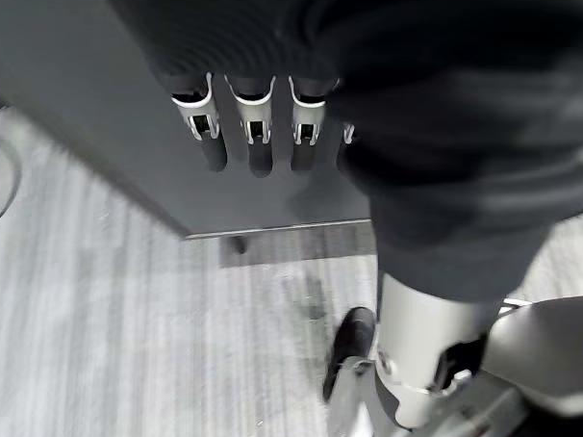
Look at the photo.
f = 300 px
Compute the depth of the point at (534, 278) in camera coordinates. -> Around 62.6 cm.
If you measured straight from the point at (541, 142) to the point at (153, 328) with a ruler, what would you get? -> I'd say 75.9 cm.
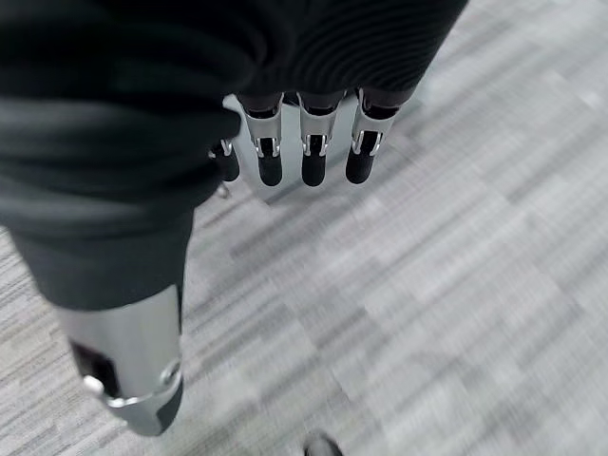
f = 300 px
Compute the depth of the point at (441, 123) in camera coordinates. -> Around 80.4 cm.
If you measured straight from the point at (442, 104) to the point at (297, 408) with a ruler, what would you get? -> I'd say 84.4 cm.
